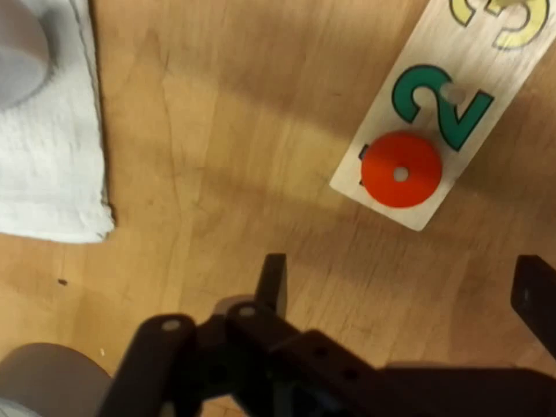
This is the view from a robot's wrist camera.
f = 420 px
Range to the orange disc?
194 mm.
What does the orange disc measure across?
37 mm.
ok so the white cloth and the wooden board at x=478, y=44, which one is further away from the camera in this shot
The white cloth.
